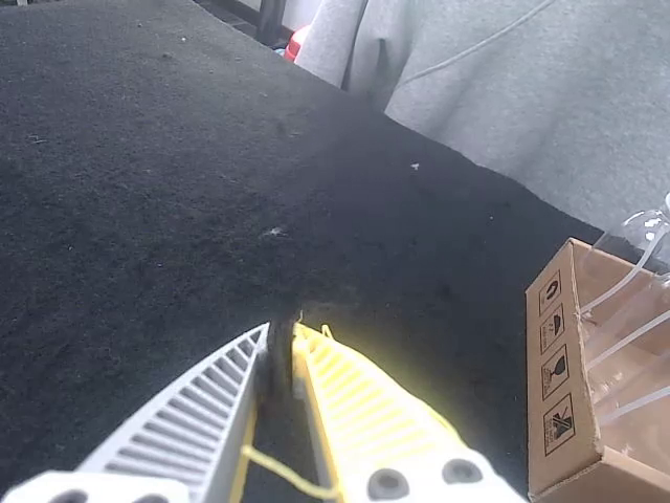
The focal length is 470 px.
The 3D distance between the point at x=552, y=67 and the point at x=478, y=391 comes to 46 cm.
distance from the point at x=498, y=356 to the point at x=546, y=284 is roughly 6 cm
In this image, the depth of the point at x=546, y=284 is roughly 29 cm.
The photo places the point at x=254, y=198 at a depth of 30 cm.
